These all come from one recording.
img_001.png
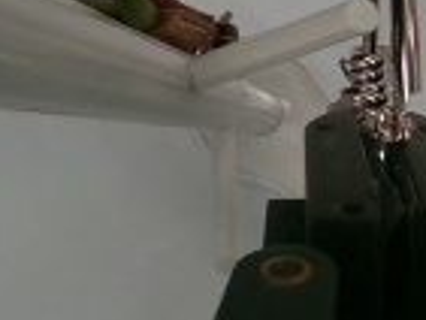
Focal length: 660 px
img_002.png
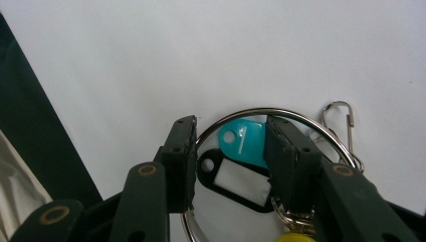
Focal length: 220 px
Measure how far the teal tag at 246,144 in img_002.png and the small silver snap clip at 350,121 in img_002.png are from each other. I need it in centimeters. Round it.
Roughly 5 cm in a straight line.
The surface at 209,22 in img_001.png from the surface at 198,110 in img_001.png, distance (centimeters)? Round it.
~3 cm
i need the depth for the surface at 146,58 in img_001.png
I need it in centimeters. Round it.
Depth: 13 cm.
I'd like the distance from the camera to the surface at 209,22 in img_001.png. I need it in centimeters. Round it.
I'd say 18 cm.
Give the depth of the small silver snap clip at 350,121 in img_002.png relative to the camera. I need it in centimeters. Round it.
About 11 cm.
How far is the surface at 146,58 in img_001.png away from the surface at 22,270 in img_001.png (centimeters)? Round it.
About 22 cm, straight-line.
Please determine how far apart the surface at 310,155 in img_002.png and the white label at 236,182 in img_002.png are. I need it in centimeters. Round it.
Estimated: 6 cm.
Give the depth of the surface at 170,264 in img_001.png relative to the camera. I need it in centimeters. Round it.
Approximately 31 cm.
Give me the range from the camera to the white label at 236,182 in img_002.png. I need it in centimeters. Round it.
Depth: 12 cm.
